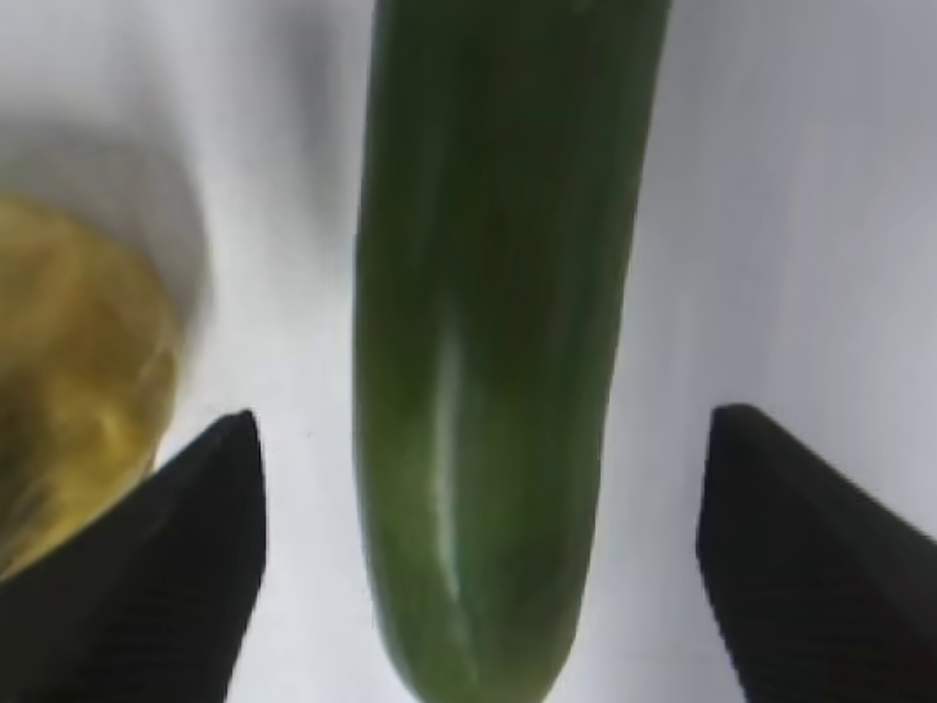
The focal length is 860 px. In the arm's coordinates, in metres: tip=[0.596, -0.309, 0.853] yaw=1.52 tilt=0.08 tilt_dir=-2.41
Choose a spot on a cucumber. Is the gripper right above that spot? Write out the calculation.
Cucumber: pixel (488, 337)
Going straight down, the gripper lands at: (485, 413)
Offset right in the image ≈ 0.000 m
Offset up in the image ≈ 0.013 m
Image right, in the arm's axes = (cos(yaw), sin(yaw)) = (cos(1.52), sin(1.52)) = (0.051, 0.999)
Image up, in the arm's axes = (-sin(yaw), cos(yaw)) = (-0.999, 0.051)
Move = offset right × image right + offset up × image up = 0.000 × (0.051, 0.999) + 0.013 × (-0.999, 0.051) = (-0.013, 0.001) m
New position = tip + move = (0.596, -0.309) + (-0.013, 0.001) = (0.583, -0.308) m
Length of the move = √((-0.013)² + 0.001²) = 0.013 m
Lined up (within 0.02 m)? 0.013 < 0.02, so yes
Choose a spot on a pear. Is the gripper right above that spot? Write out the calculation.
Pear: pixel (27, 372)
Going straight down, the gripper lands at: (485, 413)
Offset right in the image ≈ -0.065 m
Offset up in the image ≈ 0.011 m
Image right, in the arm's axes = (cos(yaw), sin(yaw)) = (cos(1.52), sin(1.52)) = (0.051, 0.999)
Image up, in the arm's axes = (-sin(yaw), cos(yaw)) = (-0.999, 0.051)
Move = offset right × image right + offset up × image up = -0.065 × (0.051, 0.999) + 0.011 × (-0.999, 0.051) = (-0.014, -0.064) m
New position = tip + move = (0.596, -0.309) + (-0.014, -0.064) = (0.582, -0.373) m
Length of the move = √((-0.014)² + (-0.064)²) = 0.066 m
Lined up (within 0.02 m)? 0.066 ≥ 0.02, so no
